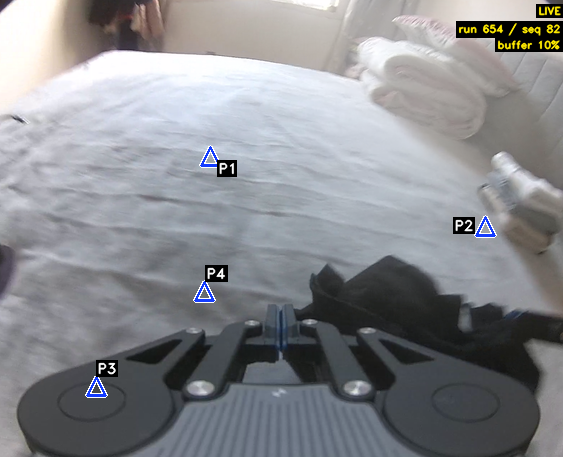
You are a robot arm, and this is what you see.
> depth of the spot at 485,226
The picture puts the spot at 485,226 at a depth of 16.3 in.
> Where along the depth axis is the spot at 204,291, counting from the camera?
The estimated depth of the spot at 204,291 from the camera is 8.4 in.
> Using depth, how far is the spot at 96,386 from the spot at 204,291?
distance from the spot at 96,386 to the spot at 204,291 is roughly 6.5 in
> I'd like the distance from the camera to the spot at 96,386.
From the viewpoint of this photo, the spot at 96,386 is 1.9 in away.
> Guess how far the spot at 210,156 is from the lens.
Seen from the camera, the spot at 210,156 lies at a depth of 14.7 in.
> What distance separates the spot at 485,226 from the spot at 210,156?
The vector from the spot at 485,226 to the spot at 210,156 has a length of 20.3 in.
